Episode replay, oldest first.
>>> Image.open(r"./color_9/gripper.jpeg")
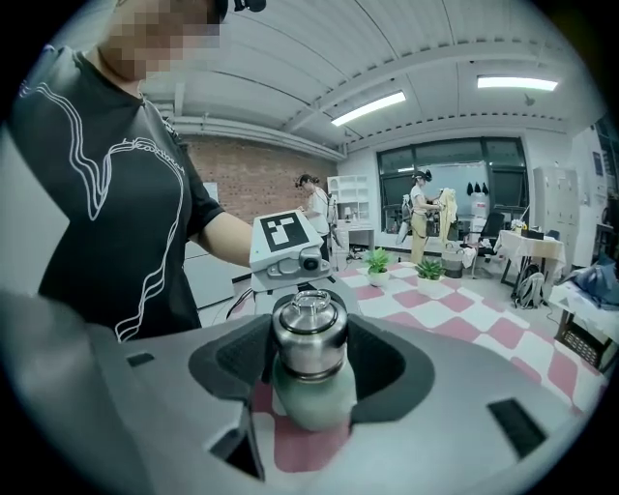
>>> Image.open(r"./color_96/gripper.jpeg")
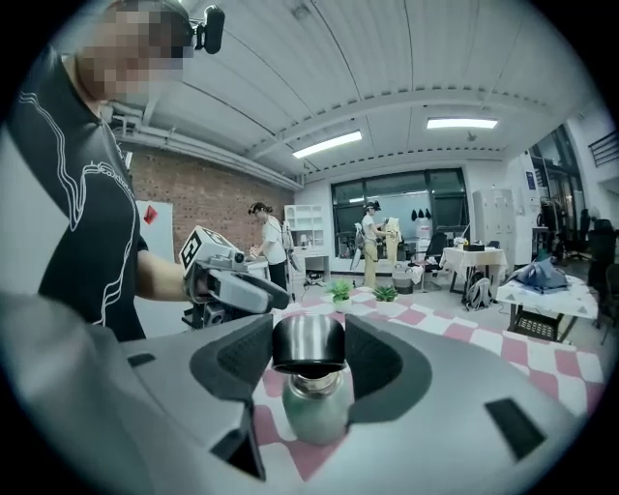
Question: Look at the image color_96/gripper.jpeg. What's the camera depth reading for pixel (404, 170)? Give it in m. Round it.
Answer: 3.0 m.

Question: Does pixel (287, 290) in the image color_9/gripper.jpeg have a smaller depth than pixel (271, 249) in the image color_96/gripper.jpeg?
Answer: Yes.

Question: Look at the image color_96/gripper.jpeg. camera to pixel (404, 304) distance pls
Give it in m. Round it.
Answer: 0.4 m.

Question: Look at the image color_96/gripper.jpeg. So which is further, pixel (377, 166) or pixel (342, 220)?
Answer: Pixel (342, 220).

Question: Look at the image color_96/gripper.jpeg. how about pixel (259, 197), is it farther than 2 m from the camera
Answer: Yes.

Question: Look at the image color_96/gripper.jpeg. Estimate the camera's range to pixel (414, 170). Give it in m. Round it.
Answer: 2.9 m.

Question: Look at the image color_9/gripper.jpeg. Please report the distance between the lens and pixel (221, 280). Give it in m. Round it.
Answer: 1.7 m.

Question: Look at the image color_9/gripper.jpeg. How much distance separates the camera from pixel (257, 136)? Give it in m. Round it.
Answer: 2.1 m.

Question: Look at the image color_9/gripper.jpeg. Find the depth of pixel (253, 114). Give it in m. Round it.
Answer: 1.9 m.

